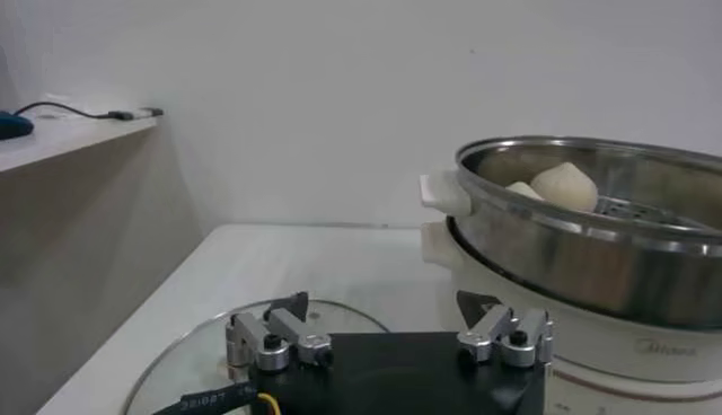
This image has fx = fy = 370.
The surface at <35, 168> appears at a camera distance of 71.3cm.
As the crow flies, the surface at <675, 199> to the surface at <35, 168> is 104.0cm.
Along the camera's viewing axis, the surface at <675, 199> is 41.8cm out.
In the real scene, the surface at <675, 282> and the surface at <45, 47> are separated by 91.3cm, point to point.
Of the surface at <675, 282> and the surface at <45, 47>, nearest the camera position is the surface at <675, 282>.
The Euclidean distance from the surface at <618, 333> to the surface at <256, 180> measures 60.8cm.
The estimated depth of the surface at <618, 333> from the camera is 26.7cm.
